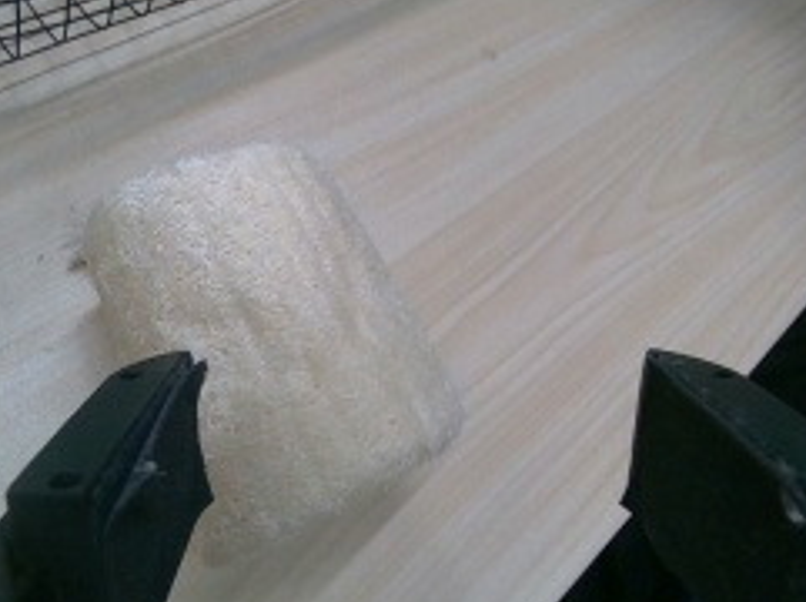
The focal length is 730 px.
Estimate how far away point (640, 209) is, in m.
0.271
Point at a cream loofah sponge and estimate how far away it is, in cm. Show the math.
Position in the image: (242, 279)
Opposite edges: (194, 158), (342, 506)
Apparent span = √((342 - 194)² + (506 - 158)²) = 378 px
Actual span ≈ 7.5 cm
Distance from the camera = focal length · actual span / apparent span = 730 · 7.5 / 378 = 14.5 cm
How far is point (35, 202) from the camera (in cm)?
19.0
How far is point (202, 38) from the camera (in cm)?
22.2
